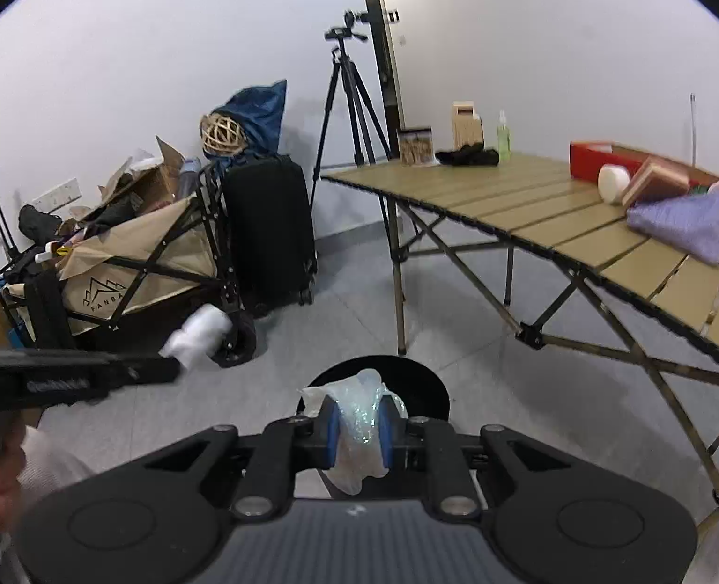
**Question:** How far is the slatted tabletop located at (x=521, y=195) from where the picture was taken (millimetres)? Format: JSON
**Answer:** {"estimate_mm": 490}

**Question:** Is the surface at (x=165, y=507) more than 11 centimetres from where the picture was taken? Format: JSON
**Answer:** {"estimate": false}

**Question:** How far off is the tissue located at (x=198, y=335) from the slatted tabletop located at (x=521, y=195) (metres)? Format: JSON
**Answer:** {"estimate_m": 0.489}

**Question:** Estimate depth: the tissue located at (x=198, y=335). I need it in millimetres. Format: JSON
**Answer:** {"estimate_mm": 219}

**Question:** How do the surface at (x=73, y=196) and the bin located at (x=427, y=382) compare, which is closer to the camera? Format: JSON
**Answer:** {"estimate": "bin located at (x=427, y=382)"}

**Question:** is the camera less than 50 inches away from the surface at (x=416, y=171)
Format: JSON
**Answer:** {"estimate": true}

